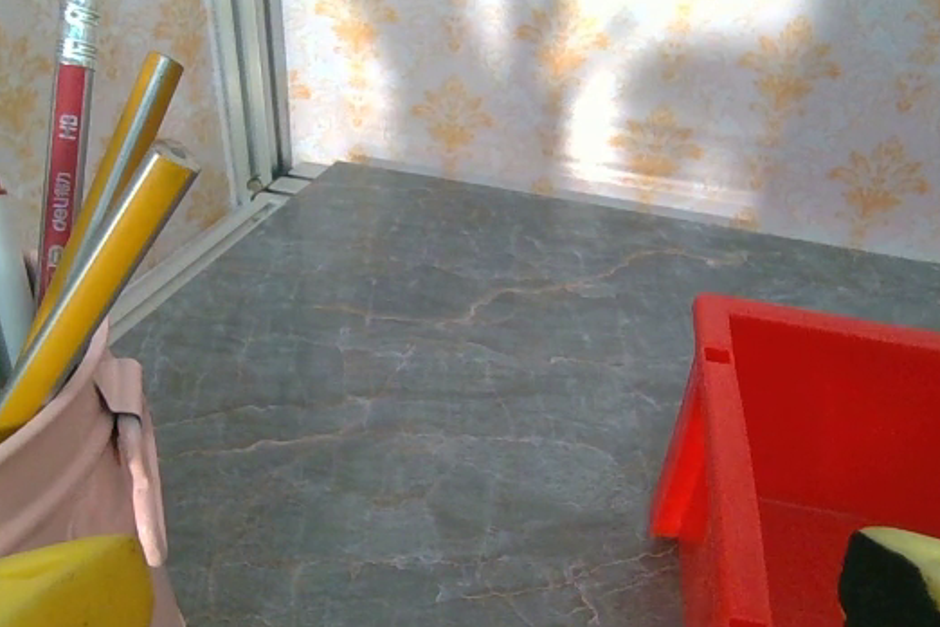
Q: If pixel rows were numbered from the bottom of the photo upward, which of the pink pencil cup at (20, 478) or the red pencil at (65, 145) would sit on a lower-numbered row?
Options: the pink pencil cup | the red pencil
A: the pink pencil cup
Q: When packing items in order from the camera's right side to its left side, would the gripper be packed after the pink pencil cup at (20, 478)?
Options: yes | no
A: no
